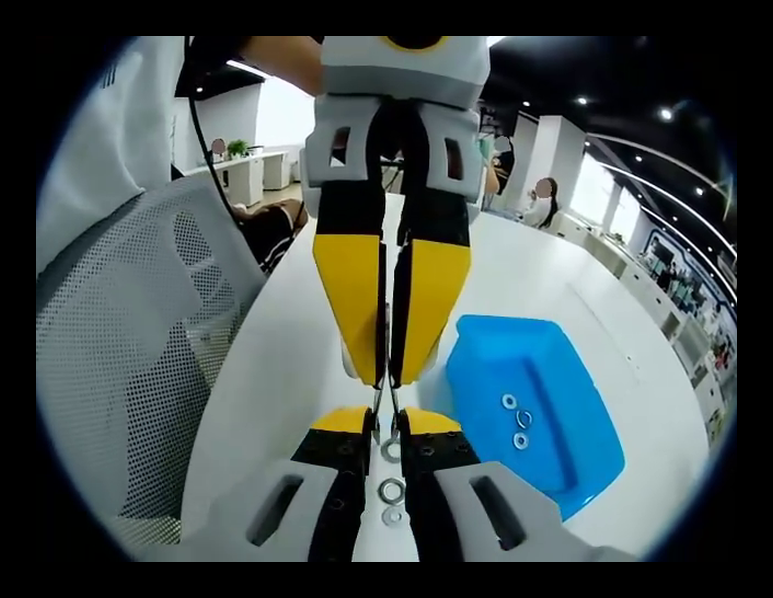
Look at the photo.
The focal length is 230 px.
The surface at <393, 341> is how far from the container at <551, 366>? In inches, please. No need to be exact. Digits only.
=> 8
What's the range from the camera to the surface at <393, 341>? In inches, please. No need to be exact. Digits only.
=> 3
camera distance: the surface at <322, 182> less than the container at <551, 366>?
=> Yes.
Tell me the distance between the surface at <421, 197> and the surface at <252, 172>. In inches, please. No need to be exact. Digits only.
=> 136
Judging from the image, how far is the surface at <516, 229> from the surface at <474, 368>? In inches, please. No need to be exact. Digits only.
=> 28
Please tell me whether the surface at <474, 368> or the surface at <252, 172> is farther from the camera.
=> surface at <252, 172>
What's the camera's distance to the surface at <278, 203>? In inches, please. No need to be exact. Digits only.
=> 30
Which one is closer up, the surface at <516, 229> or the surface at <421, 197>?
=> surface at <421, 197>
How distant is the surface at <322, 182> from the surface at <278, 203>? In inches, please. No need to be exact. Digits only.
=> 35
